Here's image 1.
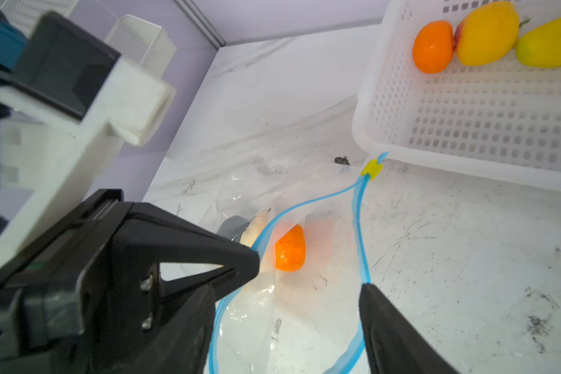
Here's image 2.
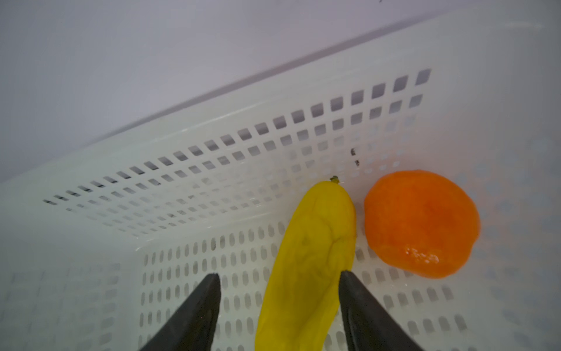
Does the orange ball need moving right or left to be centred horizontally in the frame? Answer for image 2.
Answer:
Left
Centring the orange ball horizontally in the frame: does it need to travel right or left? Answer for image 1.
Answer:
Left
